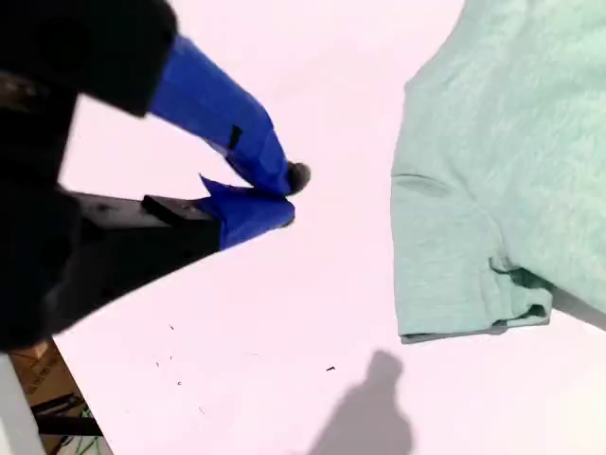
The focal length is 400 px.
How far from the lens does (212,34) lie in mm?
350

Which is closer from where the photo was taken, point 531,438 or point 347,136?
point 531,438

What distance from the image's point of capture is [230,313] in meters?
0.248

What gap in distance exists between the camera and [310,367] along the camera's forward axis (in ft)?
0.676

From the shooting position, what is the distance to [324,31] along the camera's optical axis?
0.882ft

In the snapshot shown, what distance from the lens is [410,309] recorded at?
0.601ft

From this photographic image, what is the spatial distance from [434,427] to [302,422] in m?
0.066

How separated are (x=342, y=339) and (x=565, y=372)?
93 mm

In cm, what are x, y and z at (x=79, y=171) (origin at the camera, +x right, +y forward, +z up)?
(-24.9, 42.3, 5.4)

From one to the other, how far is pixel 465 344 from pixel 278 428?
0.349 feet

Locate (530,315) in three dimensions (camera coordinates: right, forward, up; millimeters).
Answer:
(79, 159, -41)

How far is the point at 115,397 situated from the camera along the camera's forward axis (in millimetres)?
286

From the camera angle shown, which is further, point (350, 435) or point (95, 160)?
point (95, 160)

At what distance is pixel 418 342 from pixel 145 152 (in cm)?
29.4

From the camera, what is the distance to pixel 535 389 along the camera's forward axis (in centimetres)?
15.1

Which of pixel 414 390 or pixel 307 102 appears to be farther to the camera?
pixel 307 102

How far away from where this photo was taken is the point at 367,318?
195 millimetres

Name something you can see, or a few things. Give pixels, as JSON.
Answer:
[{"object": "tshirt", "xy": [511, 143]}]
